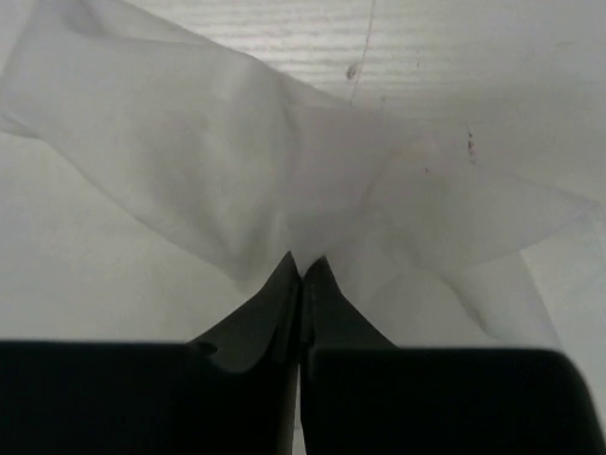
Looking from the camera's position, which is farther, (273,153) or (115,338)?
(115,338)

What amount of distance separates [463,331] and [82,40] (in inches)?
6.90

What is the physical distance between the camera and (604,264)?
0.17 m

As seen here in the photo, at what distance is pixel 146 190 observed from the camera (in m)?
0.17

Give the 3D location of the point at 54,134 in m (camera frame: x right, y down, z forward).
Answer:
(-0.089, -0.033, 0.169)

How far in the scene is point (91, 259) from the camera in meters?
0.18

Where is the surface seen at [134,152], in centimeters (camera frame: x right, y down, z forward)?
(-6.1, -2.7, 17.0)

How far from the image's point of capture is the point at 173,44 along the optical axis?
160mm

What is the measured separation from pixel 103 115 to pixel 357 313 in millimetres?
123

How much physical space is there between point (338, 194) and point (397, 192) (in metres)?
0.02

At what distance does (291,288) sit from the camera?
0.11 m

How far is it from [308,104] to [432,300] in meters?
0.09

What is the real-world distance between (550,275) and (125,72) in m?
0.17

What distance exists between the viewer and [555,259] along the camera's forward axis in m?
0.17

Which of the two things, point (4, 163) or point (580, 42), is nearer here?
point (580, 42)

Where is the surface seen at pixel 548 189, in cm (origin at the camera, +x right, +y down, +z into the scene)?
(9.0, -1.4, 16.6)

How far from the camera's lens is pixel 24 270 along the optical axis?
18.3cm

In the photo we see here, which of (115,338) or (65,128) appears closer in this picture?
(65,128)

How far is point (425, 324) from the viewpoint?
0.596ft

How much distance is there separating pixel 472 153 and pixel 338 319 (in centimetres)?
10.2

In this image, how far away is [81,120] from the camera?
16.8cm
